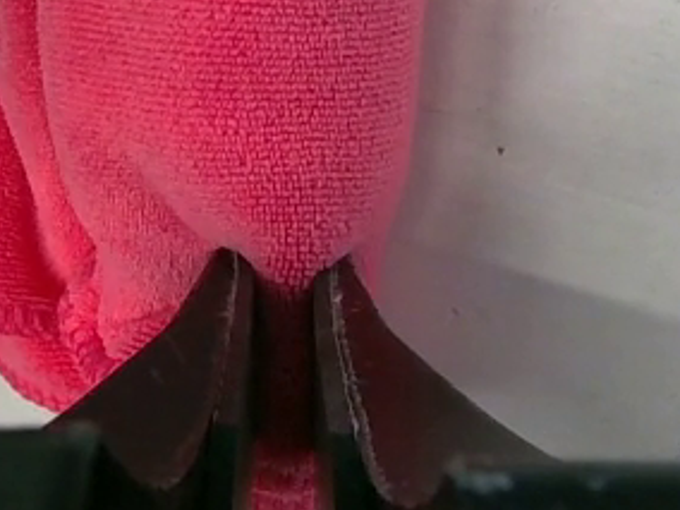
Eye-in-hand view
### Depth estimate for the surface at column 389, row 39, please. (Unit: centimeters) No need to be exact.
13 centimeters.

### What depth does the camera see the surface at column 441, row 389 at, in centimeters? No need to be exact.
9 centimeters.

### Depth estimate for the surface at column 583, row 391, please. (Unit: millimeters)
163 millimeters.

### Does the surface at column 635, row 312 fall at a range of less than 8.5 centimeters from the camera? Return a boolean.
False

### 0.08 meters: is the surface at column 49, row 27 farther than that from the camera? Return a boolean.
True

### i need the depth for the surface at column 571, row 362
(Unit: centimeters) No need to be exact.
16 centimeters.

